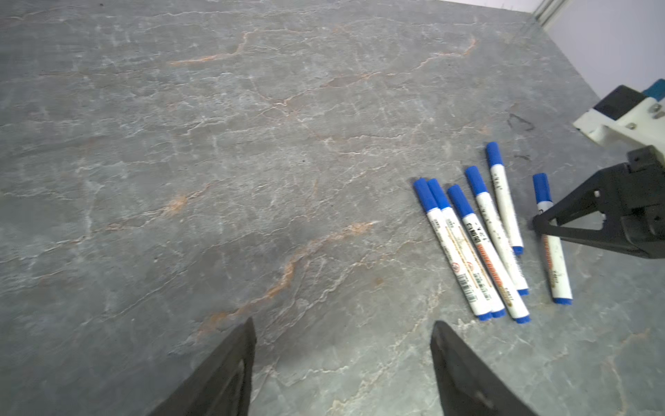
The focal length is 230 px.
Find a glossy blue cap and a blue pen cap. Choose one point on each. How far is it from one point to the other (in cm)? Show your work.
Glossy blue cap: at (455, 194), depth ≈ 26.0 cm
Blue pen cap: at (541, 185), depth ≈ 29.0 cm
Difference across the image ≈ 12.2 cm
Depth difference = 29.0 − 26.0 = 3.0 cm
Total distance = √(difference across the image² + depth difference²) = √(12.2² + 3.0²) = 12.6 cm
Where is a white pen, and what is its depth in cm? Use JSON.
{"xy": [483, 198], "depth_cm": 26.4}
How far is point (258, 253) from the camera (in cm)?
20.2
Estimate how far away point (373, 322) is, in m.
0.198
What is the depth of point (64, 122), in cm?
21.5
